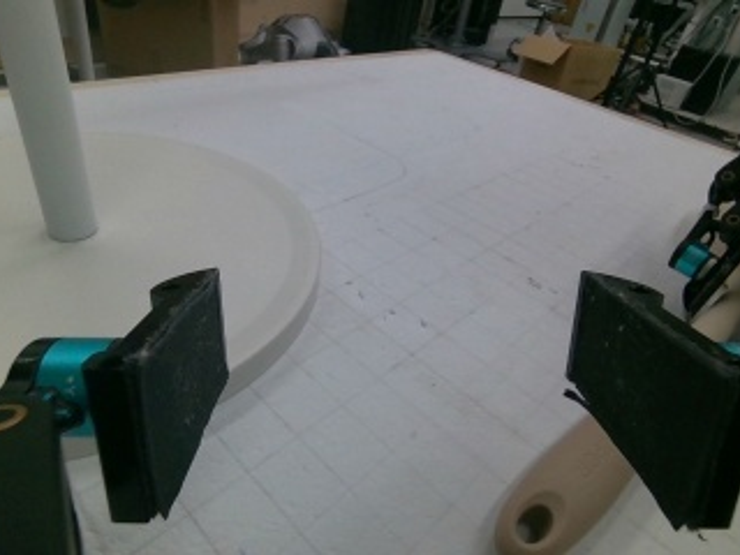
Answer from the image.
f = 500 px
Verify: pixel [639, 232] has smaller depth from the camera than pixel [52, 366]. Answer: no
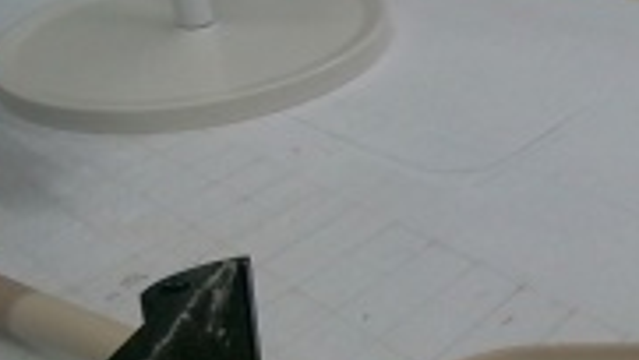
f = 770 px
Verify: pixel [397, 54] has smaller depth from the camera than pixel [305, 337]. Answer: no
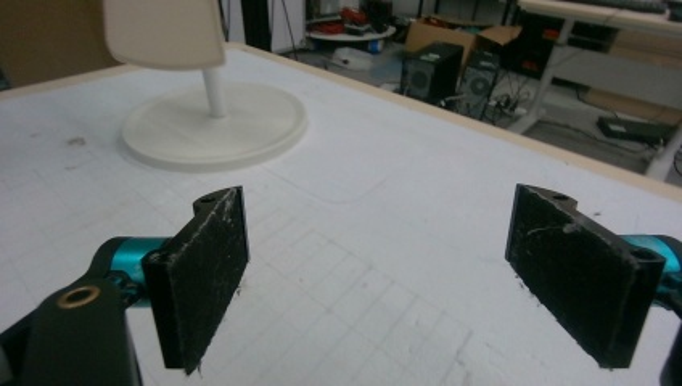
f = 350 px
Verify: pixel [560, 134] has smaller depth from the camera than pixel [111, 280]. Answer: no
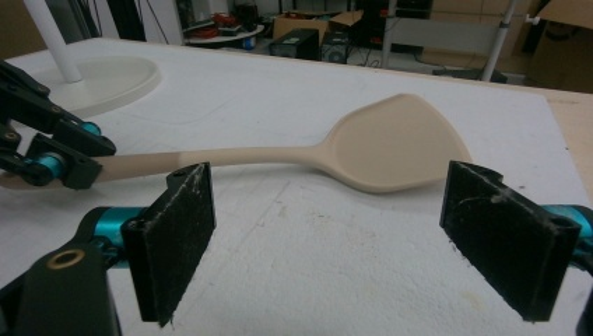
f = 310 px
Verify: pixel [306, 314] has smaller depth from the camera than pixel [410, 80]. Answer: yes
